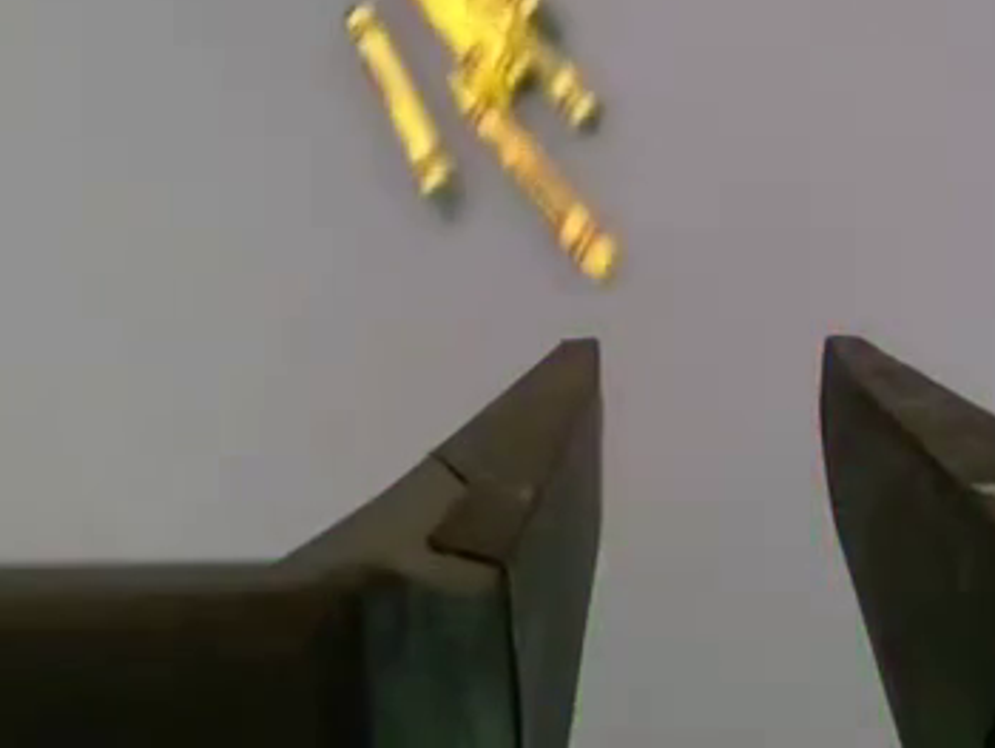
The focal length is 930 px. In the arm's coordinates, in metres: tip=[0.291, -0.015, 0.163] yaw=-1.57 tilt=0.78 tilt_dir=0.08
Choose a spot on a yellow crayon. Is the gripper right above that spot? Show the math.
Yellow crayon: at (410, 120)
Going straight down, the gripper lands at: (704, 542)
Offset right in the picture ≈ -0.095 m
Offset up in the picture ≈ 0.133 m
Picture right, in the arm's axes = (cos(yaw), sin(yaw)) = (cos(-1.57), sin(-1.57)) = (0.001, -1.000)
Picture up, in the arm's axes = (-sin(yaw), cos(yaw)) = (1.000, 0.001)
Move = offset right × picture right + offset up × picture up = -0.095 × (0.001, -1.000) + 0.133 × (1.000, 0.001) = (0.133, 0.095) m
New position = tip + move = (0.291, -0.015) + (0.133, 0.095) = (0.424, 0.080) m
Length of the move = √(0.133² + 0.095²) = 0.163 m
Lined up (within 0.02 m)? 0.163 ≥ 0.02, so no
